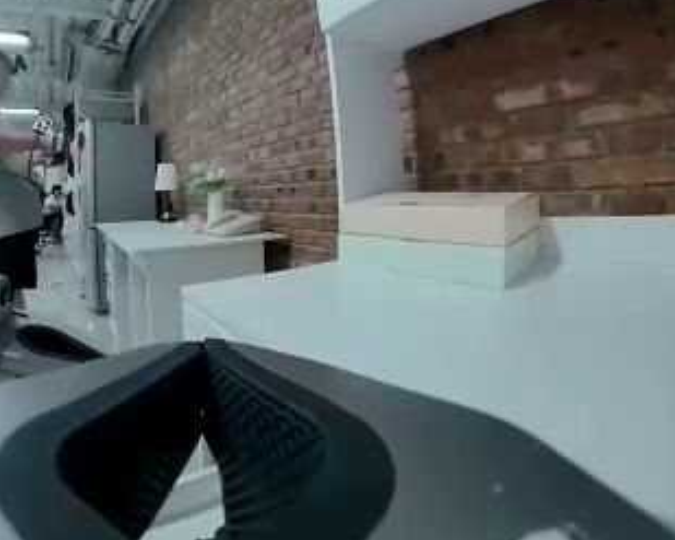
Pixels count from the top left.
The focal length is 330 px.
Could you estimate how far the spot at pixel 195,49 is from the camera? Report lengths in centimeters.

167.8 centimeters.

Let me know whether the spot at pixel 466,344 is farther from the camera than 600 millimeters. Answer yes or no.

No.

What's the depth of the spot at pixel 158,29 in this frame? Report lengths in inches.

81.6 inches.

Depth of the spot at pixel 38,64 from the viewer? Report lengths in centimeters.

233.3 centimeters.

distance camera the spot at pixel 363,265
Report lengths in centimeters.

71.1 centimeters.

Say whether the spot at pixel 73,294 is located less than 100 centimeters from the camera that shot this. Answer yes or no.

No.

